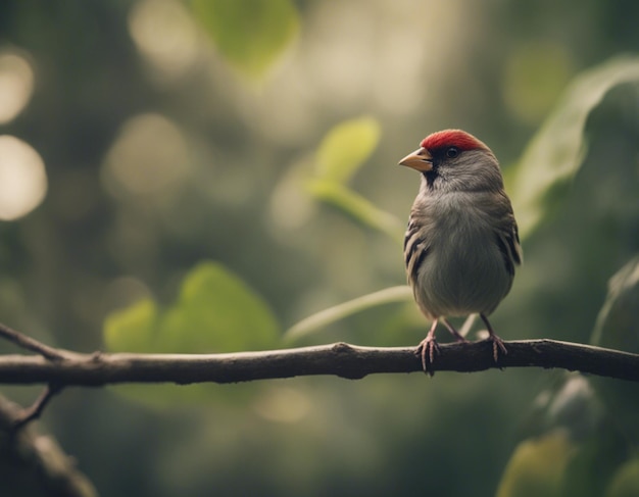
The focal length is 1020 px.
**Can you tell how far the bird @ (458,236) is from the camera? No need to be exact.**
462 mm or so.

**The green leaf @ (194,332) — depth? No need to be exact.**
About 454 mm from the camera.

**How far does the surface at (547,177) lie from the point of view of this shot? No need to be exact.**
I'd say 448 mm.

**Work out how far the surface at (32,222) is from the camera's viewpoint. No need to be exact.**
Looks like 615 mm.

**Report the depth value at the surface at (439,179). No need to be exact.**
466 mm from the camera.

**What's the spatial distance between the bird @ (458,236) and the green leaf @ (194,332)? No need to be exact.**
Around 126 mm.

